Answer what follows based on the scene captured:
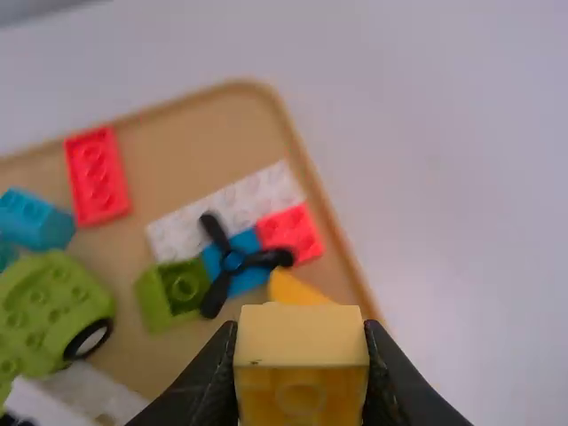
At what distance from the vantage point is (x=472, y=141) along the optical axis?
262mm

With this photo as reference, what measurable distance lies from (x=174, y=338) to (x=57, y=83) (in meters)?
0.225

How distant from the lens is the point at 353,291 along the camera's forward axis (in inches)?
8.72

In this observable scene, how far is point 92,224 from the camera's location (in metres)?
0.228

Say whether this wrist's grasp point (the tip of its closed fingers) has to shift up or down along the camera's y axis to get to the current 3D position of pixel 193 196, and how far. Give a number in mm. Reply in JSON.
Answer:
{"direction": "up", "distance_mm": 48}

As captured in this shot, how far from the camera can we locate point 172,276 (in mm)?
206

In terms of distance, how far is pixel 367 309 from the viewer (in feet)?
0.710

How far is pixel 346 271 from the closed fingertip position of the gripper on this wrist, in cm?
13.5

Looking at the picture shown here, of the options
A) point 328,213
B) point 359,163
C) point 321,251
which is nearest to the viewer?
point 321,251

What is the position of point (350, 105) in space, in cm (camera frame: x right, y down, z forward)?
(4.6, -8.7, 27.2)

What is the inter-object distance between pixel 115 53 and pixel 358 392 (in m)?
0.317

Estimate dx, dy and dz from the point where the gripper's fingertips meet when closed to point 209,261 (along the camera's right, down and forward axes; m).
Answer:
(-0.050, -0.007, 0.114)

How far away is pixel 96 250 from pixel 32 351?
0.225 ft

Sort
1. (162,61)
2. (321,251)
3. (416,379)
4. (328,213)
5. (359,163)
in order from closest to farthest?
(416,379)
(321,251)
(328,213)
(359,163)
(162,61)

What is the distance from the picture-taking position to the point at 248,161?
252 millimetres

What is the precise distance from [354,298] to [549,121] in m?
0.212

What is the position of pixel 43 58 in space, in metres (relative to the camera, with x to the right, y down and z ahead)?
(-0.206, -0.131, 0.285)

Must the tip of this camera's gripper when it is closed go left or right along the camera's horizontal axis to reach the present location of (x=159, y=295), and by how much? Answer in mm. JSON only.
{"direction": "left", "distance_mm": 76}

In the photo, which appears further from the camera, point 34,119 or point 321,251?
point 34,119

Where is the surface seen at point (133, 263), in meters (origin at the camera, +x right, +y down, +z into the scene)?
(-0.104, 0.031, 0.227)

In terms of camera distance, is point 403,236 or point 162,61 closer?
point 403,236

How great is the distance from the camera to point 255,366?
0.077m

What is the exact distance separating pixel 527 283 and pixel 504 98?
14.9 cm

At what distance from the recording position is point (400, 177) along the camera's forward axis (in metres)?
0.251

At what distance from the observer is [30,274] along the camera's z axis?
0.192 meters

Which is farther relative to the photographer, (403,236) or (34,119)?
(34,119)

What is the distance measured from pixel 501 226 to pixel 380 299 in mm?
102
